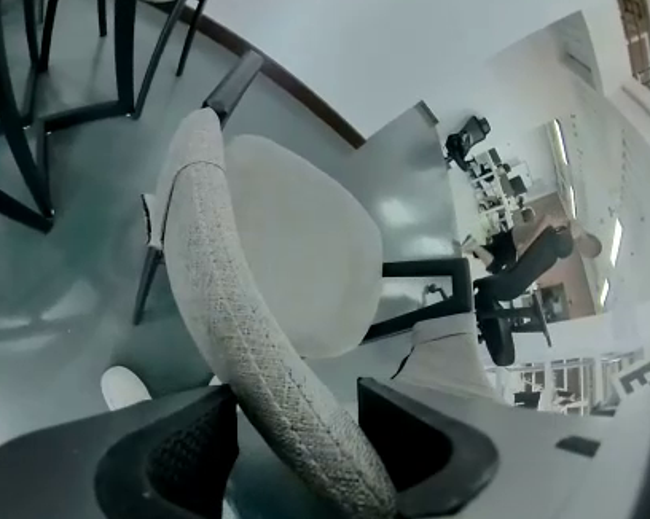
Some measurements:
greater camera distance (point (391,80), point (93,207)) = point (391,80)
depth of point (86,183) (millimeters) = 476
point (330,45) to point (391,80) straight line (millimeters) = 360
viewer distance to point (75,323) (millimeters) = 398
